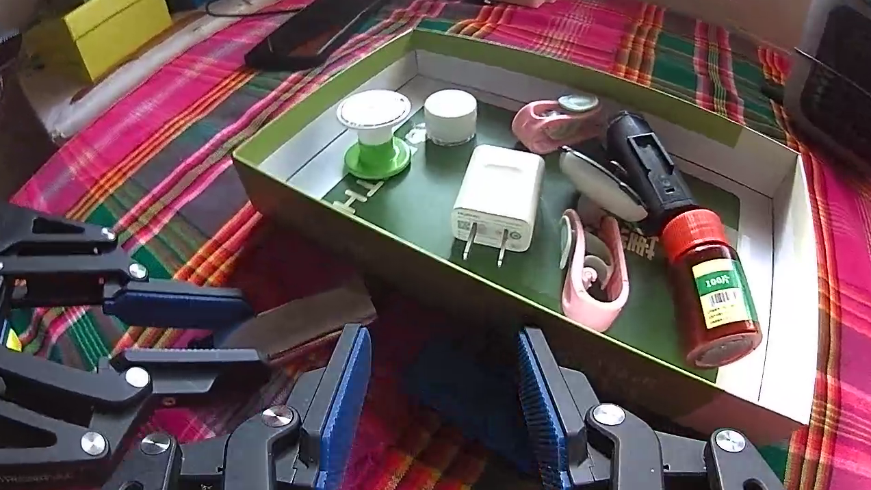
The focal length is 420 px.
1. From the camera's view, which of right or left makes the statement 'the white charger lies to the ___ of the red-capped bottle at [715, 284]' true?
Left.
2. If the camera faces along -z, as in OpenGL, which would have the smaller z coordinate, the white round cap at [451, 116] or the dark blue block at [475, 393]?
The white round cap.
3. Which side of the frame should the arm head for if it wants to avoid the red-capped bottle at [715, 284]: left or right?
Left.
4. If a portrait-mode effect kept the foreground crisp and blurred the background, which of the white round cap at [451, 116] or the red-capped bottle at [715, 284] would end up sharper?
The red-capped bottle.
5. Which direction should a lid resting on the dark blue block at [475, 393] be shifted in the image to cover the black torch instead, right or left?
Right.
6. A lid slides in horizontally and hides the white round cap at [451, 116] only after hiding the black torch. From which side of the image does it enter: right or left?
Right.
